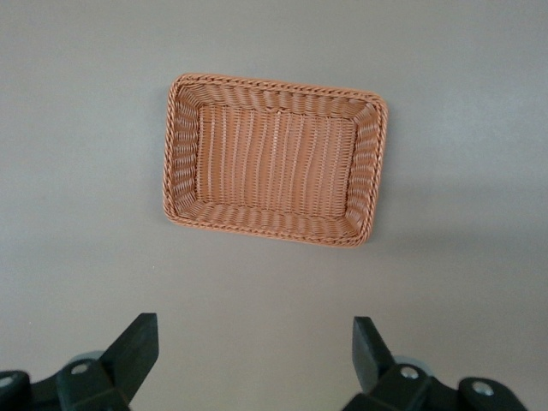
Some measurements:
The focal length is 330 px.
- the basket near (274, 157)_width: 24.5 centimeters
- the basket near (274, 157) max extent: 34.7 centimeters
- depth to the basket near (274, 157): 58.3 centimeters
